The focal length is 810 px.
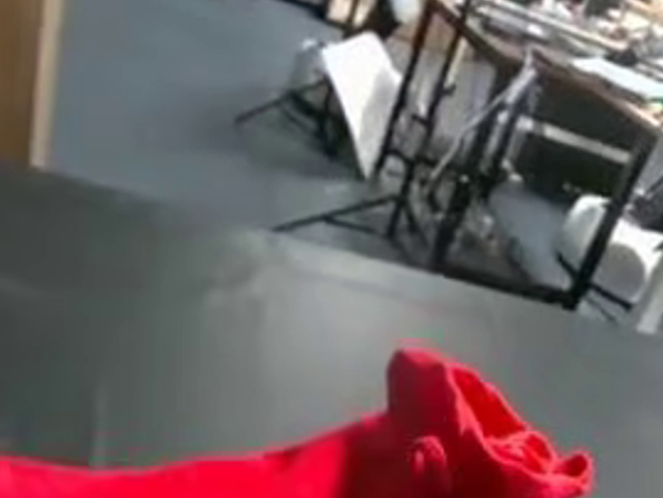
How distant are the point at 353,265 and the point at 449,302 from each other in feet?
0.248

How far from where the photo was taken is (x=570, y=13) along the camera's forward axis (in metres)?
3.884

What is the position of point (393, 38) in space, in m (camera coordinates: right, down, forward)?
(0.341, -1.110, 4.421)

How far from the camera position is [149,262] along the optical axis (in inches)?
20.53

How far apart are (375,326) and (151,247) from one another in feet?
0.494

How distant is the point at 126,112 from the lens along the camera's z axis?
10.406 ft

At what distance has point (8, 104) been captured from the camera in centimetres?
106.6

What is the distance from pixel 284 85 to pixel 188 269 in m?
3.718

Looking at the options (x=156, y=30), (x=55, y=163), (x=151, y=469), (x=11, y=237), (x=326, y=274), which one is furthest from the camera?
(x=156, y=30)

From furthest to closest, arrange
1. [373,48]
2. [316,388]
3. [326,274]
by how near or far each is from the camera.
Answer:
[373,48] > [326,274] > [316,388]

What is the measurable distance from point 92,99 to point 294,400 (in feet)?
9.574

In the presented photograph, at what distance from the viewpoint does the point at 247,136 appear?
3314 mm

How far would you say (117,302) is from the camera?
1.545ft

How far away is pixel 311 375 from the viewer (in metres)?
0.459

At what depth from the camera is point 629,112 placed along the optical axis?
1808 mm

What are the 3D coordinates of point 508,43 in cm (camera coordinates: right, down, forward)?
(51.3, -58.7, 233.8)

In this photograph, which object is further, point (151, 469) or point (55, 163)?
point (55, 163)

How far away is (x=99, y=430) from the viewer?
374mm

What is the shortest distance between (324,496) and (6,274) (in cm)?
24.3

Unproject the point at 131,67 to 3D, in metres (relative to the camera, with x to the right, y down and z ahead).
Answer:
(-0.821, -0.749, 3.636)

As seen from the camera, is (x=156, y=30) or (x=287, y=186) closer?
(x=287, y=186)

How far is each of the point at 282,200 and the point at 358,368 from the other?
2.356 meters

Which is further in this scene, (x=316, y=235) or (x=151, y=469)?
(x=316, y=235)
